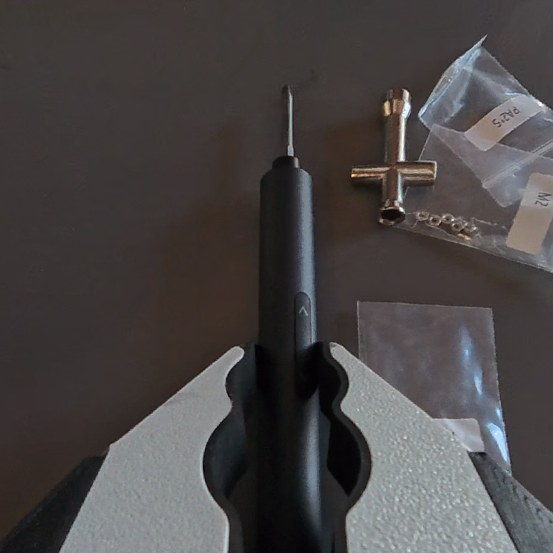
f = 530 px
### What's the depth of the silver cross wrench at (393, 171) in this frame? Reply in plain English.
0.177 metres from the camera.

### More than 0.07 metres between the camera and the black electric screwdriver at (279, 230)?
yes

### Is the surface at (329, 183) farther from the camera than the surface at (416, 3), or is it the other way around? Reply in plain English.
The surface at (416, 3) is further.

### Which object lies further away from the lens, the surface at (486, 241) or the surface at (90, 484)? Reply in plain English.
The surface at (486, 241) is the more distant one.

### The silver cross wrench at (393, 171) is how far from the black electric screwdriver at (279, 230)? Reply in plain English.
0.044 metres or so.

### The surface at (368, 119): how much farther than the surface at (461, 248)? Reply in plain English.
My estimate is 0.026 metres.

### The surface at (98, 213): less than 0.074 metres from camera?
no

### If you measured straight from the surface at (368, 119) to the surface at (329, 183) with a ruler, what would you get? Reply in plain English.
Around 0.030 metres.

